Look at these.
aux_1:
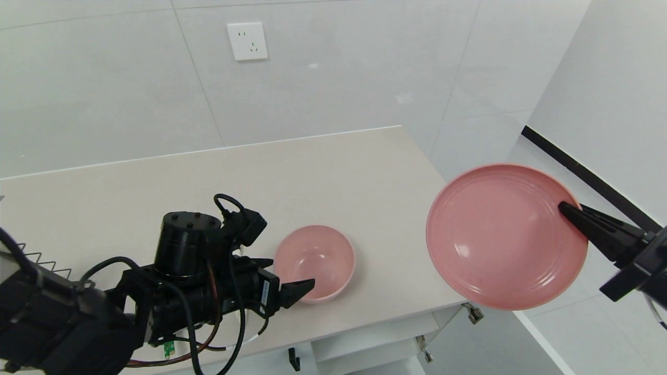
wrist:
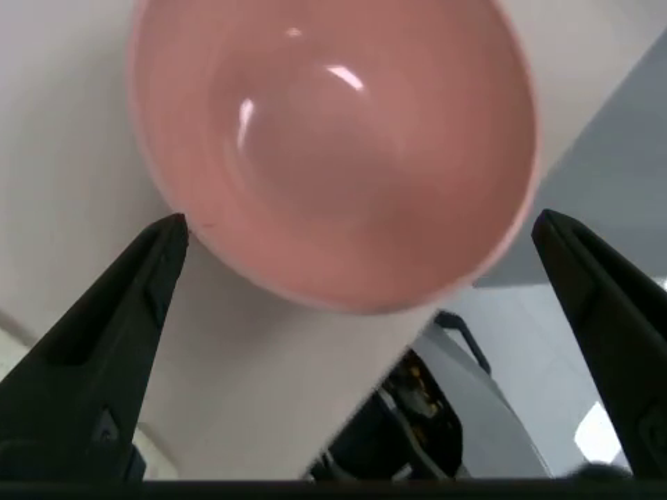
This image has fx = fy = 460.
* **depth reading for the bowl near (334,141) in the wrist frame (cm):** 22.7
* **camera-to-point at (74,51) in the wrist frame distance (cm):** 21.0
